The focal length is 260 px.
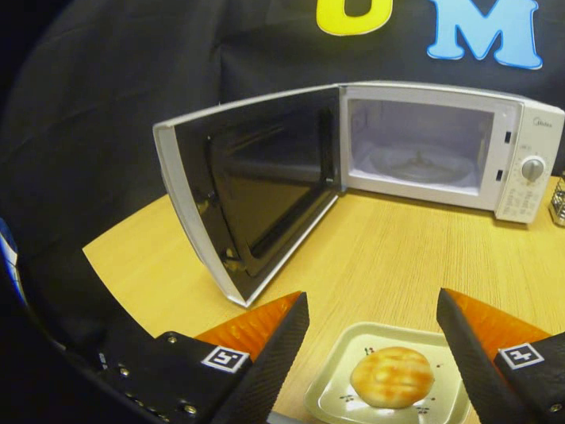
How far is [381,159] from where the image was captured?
1.718 ft

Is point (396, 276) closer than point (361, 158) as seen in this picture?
Yes

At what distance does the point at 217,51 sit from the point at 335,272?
104.2 cm

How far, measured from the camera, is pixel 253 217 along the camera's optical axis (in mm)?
301

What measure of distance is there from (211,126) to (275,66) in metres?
0.791

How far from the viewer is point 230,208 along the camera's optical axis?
25.8 cm

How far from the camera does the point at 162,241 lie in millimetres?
484

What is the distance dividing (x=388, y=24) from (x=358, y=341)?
87.2 cm

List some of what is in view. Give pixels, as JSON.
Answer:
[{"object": "bun", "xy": [392, 376]}, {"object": "microwave", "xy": [450, 145]}, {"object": "square plate", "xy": [340, 406]}]

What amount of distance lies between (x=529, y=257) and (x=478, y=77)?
0.581m

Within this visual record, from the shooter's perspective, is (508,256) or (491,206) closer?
(508,256)

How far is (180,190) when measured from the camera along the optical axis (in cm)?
21.2

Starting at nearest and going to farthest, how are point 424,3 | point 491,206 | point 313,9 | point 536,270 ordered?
point 536,270
point 491,206
point 424,3
point 313,9

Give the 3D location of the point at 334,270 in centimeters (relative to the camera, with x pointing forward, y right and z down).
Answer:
(33.6, 6.6, 9.0)

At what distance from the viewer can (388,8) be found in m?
0.498

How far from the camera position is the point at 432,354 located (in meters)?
0.188

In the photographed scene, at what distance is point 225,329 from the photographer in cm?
10.9

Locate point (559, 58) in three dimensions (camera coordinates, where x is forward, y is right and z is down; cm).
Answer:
(25.2, 66.7, -47.8)
